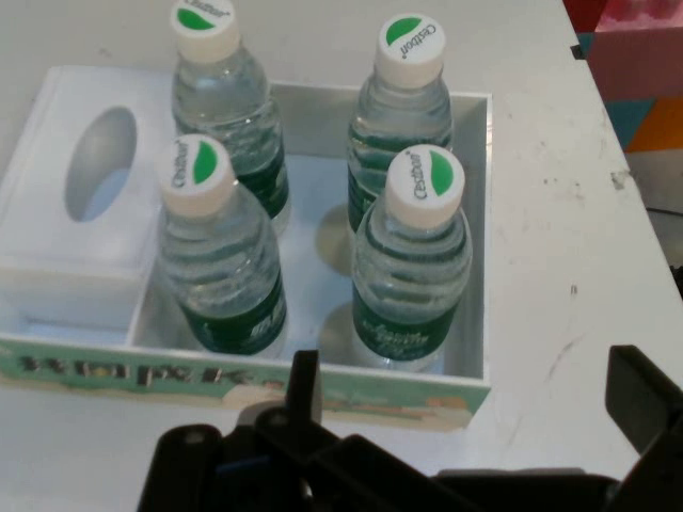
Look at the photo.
The z-distance from the camera to the surface at <100, 83> is 444 millimetres.
Of the surface at <234, 412> and the surface at <570, 156>, the one sitting further away is the surface at <570, 156>.
The estimated depth of the surface at <281, 24> from the camera is 572 millimetres.
The surface at <658, 192> appears at a camera distance of 1139 millimetres.
